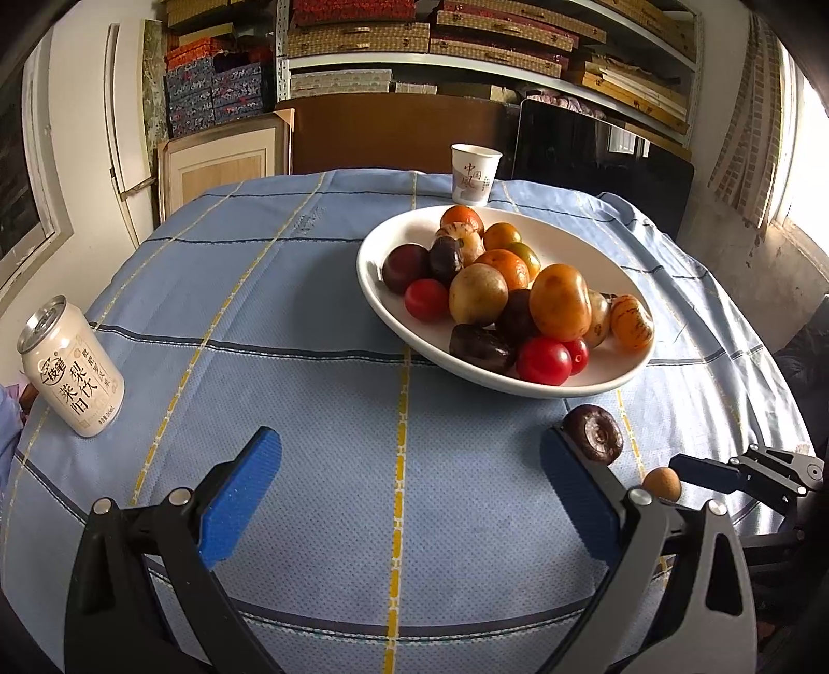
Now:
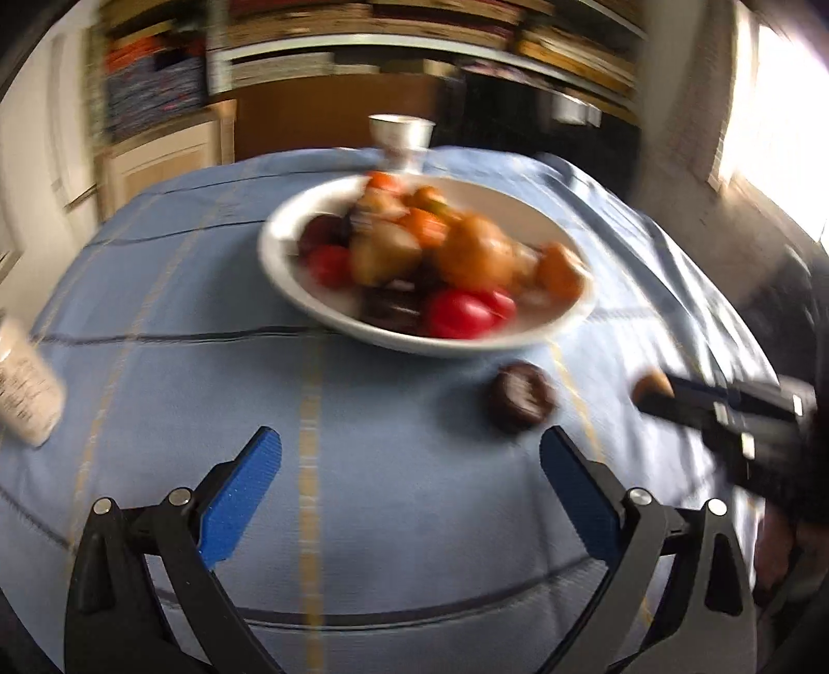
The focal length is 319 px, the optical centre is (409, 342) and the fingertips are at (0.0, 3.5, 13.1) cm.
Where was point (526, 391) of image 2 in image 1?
[593, 431]
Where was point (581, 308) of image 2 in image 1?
[645, 358]
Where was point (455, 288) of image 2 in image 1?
[547, 336]
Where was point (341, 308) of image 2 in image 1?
[433, 341]
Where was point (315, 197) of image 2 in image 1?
[400, 224]
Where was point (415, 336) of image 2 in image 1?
[506, 376]
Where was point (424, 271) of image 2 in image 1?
[515, 315]
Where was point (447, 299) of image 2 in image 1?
[539, 346]
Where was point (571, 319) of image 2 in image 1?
[638, 369]
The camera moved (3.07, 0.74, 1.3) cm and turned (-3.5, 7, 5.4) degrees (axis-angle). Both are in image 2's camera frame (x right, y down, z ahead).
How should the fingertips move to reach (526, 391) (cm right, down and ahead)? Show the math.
Match in image 1: (593, 431)
Lens distortion: too large to triangulate
Depth ~ 15.5 cm
Right of the camera ~ 6.0 cm
Down from the camera ~ 2.5 cm
From the fingertips = (right, down, depth) - fingertips = (6.0, 2.5, 15.5) - (0.0, 3.5, 13.1) = (6.0, -1.0, 2.4) cm
Between the fingers? no
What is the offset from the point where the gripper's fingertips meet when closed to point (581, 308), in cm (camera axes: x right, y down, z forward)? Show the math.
Match in image 1: (645, 358)
Lens distortion: too large to triangulate
Depth ~ 17.8 cm
Right of the camera ~ 10.7 cm
Down from the camera ~ -2.1 cm
From the fingertips = (right, down, depth) - fingertips = (10.7, -2.1, 17.8) - (0.0, 3.5, 13.1) = (10.7, -5.6, 4.7) cm
Between the fingers? no
